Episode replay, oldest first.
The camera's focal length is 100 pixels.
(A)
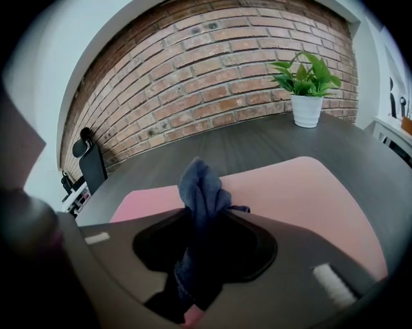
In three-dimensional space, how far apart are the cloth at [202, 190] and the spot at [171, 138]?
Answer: About 440 millimeters
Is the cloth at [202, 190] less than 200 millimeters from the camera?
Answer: Yes
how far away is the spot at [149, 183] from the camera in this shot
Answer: About 238 millimeters
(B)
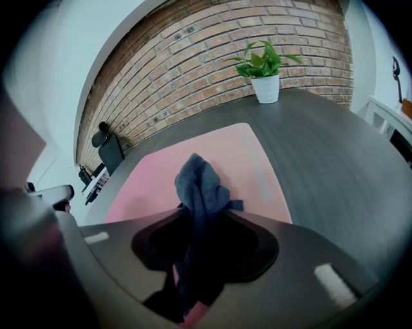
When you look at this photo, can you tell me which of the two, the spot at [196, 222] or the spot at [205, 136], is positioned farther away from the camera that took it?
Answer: The spot at [205, 136]
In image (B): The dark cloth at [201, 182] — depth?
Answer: About 115 millimeters
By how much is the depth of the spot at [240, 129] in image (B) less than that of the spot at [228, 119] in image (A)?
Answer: 171 millimeters
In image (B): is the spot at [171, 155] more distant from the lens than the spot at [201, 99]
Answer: No
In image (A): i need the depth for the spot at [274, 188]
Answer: About 122 millimeters
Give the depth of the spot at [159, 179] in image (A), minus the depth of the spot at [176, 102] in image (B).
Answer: -281 millimeters
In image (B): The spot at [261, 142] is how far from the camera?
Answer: About 177 millimeters
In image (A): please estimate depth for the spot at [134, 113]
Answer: About 413 millimeters
